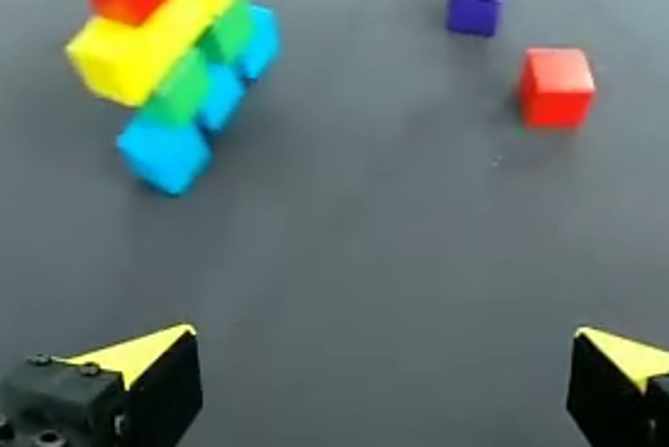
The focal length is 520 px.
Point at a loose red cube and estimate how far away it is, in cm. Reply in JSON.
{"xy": [555, 86], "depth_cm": 24.3}
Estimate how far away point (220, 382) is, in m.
0.197
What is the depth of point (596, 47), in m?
0.300
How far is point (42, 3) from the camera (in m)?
0.359
